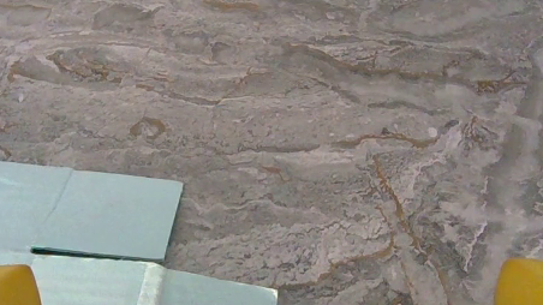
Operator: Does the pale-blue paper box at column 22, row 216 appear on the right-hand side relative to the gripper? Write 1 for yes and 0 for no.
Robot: 0
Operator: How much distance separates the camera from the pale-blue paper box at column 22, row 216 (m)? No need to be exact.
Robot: I'd say 0.17 m.
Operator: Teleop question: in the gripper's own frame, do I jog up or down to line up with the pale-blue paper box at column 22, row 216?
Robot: The gripper should go down.
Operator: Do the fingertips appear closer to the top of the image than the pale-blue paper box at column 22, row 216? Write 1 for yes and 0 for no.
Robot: 0.
